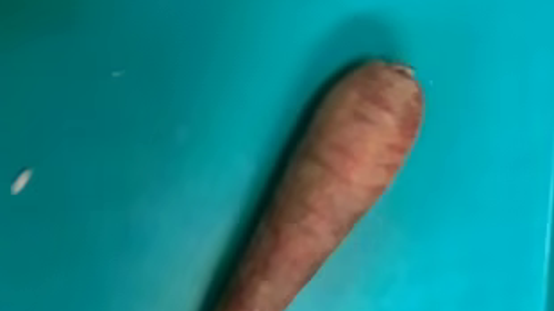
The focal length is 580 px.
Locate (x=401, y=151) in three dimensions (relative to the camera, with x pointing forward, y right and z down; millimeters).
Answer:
(150, 33, -1)

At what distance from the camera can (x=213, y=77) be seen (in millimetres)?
160

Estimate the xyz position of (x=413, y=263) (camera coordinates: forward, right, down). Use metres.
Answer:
(0.190, 0.046, 0.037)

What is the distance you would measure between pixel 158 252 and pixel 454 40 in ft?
0.350

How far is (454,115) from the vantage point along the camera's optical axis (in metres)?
0.172

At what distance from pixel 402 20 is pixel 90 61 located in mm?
82

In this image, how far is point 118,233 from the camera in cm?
17.3

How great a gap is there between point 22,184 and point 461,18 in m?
0.128

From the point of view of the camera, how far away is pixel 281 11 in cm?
15.5

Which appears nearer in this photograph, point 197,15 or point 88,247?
point 197,15

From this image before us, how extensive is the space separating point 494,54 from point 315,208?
0.231 feet

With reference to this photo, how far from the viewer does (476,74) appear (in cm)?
16.8

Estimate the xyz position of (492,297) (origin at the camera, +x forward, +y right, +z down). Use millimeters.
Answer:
(201, 79, 52)

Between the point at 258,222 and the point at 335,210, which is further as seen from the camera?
the point at 258,222

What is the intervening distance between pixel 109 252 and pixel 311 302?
0.214 ft

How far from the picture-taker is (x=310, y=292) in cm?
19.0

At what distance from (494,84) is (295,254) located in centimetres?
7.8

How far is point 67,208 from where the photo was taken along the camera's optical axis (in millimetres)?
168

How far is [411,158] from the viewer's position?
17.6 cm

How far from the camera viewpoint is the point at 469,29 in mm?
163
